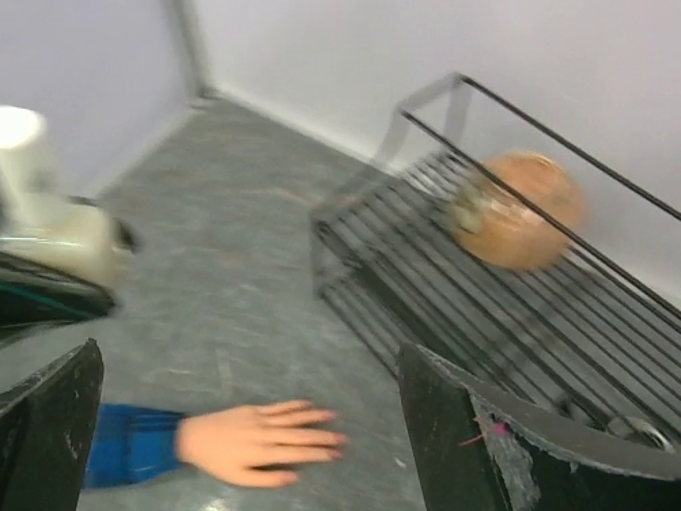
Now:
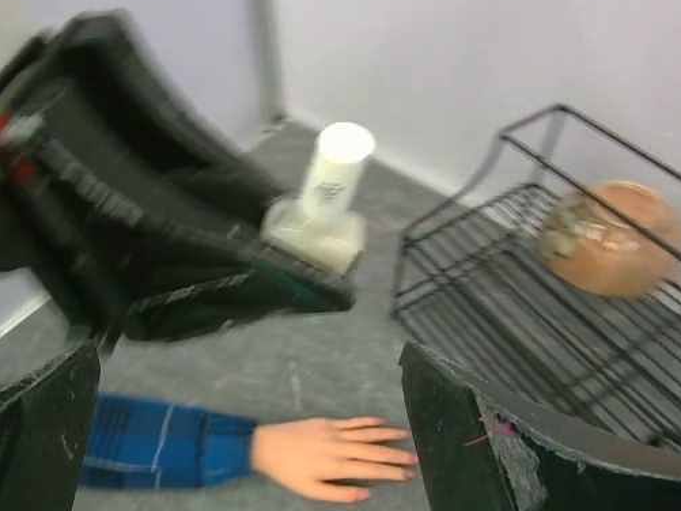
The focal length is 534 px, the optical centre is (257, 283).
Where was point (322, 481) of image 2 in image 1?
[250, 468]
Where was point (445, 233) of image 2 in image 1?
[370, 205]
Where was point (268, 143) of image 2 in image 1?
[195, 121]
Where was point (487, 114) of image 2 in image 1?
[402, 83]
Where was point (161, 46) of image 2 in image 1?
[65, 29]
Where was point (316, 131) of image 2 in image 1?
[243, 105]
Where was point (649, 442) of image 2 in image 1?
[563, 405]
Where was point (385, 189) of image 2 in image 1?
[311, 163]
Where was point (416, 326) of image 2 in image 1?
[341, 304]
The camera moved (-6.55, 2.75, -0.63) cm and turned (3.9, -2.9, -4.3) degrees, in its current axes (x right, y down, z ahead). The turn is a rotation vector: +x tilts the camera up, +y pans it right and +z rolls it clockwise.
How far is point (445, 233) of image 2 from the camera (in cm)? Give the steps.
Same point in image 1: (370, 205)
Lens distortion: small
Corrected for the turn = (370, 205) rotated by (-3.9, 2.9, 4.3) degrees = (402, 251)
Disparity in x = 402 - 445 = -43 px
Pixels from centre = 402 - 257 = 145 px
Depth = (focal length * move right - pixels from centre * move ahead) / disparity = (534 * (-6.55) - 145 * (-0.63)) / (-43) = (-3497.7 - (-91.35)) / (-43) = -3406.35 / (-43) = 79.2 cm
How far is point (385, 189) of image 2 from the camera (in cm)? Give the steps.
Same point in image 1: (311, 163)
Lens distortion: small
Corrected for the turn = (311, 163) rotated by (-3.9, 2.9, 4.3) degrees = (345, 205)
Disparity in x = 345 - 385 = -40 px
Pixels from centre = 345 - 257 = 88 px
Depth = (focal length * move right - pixels from centre * move ahead) / disparity = (534 * (-6.55) - 88 * (-0.63)) / (-40) = (-3497.7 - (-55.44)) / (-40) = -3442.26 / (-40) = 86.1 cm
